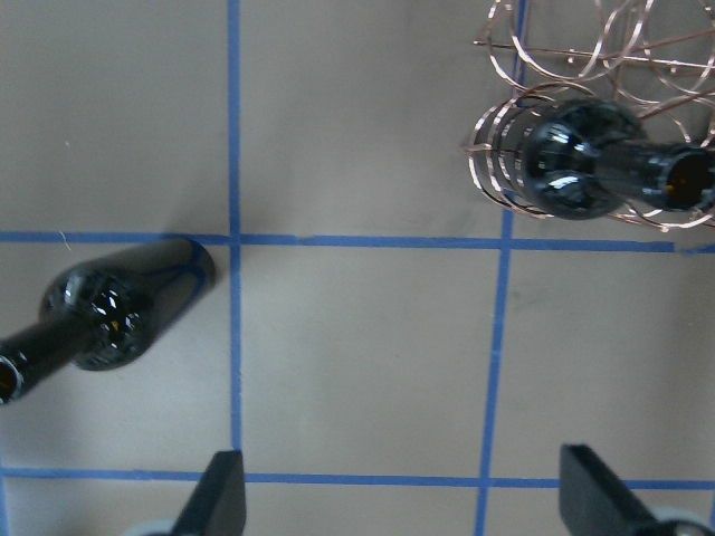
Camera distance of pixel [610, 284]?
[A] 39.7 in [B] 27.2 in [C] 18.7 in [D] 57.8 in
[C] 18.7 in
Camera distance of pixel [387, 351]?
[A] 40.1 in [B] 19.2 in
[B] 19.2 in
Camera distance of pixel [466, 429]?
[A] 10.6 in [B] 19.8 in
[B] 19.8 in
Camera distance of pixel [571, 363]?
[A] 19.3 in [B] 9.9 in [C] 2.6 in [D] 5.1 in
[A] 19.3 in
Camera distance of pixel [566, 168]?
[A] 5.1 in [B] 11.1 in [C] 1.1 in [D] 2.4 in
[B] 11.1 in
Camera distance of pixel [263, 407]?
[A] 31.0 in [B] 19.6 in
[B] 19.6 in
